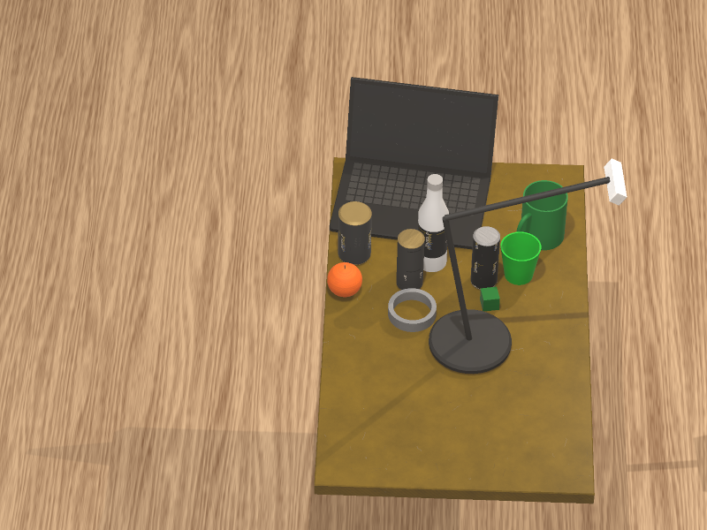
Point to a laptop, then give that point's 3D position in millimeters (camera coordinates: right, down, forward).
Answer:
(414, 149), at (127, -238, 5532)

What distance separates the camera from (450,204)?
5.479 meters

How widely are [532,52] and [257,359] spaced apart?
48.22 inches

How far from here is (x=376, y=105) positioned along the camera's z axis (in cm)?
549.9

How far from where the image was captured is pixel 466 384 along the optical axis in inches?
203.23

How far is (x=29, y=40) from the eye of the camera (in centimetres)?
674.2

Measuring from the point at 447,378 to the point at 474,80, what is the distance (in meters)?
1.632

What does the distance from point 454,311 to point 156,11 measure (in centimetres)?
185.3

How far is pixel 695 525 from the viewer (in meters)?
5.702

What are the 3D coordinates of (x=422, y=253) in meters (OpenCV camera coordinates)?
(0.136, -0.023, 5.260)

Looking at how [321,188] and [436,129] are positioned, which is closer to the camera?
[436,129]

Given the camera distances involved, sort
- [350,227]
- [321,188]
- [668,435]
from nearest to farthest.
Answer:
[350,227], [668,435], [321,188]

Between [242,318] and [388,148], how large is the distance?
740 millimetres

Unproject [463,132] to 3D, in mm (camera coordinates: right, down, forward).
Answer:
(225, -271, 5497)

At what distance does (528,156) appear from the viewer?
646.9 centimetres

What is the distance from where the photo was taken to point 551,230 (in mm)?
5372

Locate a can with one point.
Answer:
[410,259]

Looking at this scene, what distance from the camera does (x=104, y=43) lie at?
22.099ft

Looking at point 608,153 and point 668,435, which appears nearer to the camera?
point 668,435
